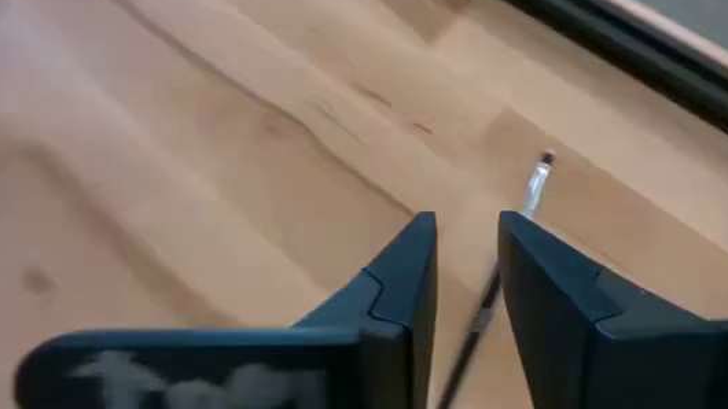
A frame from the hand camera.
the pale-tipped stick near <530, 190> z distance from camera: 222 mm
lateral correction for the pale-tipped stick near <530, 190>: 38 mm to the right
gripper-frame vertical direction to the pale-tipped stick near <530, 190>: down
